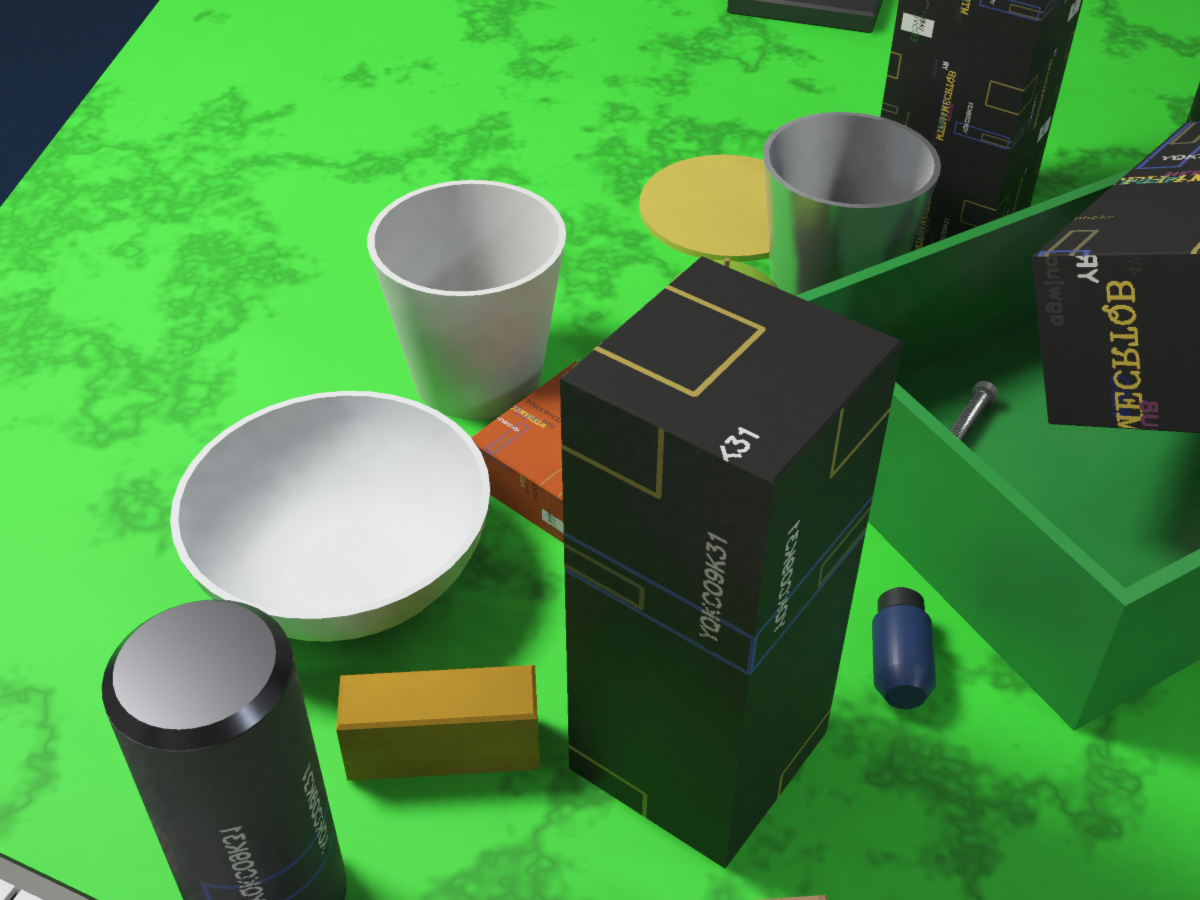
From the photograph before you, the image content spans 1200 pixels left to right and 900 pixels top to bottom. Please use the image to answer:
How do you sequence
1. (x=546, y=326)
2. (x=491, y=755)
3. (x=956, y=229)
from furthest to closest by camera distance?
(x=956, y=229), (x=546, y=326), (x=491, y=755)

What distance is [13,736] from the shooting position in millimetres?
536

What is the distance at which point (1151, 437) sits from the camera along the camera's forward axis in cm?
65.2

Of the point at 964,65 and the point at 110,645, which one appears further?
the point at 964,65

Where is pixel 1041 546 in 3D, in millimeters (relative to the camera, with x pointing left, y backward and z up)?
(-163, -516, -36)

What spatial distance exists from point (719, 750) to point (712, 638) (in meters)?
0.05

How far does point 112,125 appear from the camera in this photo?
2.803ft

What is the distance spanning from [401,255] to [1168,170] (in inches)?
13.60

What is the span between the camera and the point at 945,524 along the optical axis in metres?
0.56

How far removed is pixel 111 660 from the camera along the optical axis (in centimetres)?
39.8

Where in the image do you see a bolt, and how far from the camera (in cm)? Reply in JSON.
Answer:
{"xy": [975, 408], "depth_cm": 65.2}

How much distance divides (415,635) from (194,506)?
10.5cm

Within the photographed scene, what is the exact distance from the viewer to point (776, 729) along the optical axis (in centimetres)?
47.1

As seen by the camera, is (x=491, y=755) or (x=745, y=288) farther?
(x=491, y=755)

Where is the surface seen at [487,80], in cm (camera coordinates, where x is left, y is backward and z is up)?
(7.2, -89.4, 23.6)

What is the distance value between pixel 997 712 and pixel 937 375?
0.20m

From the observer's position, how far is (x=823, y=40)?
36.74 inches

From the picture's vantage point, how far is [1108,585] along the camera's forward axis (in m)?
0.49
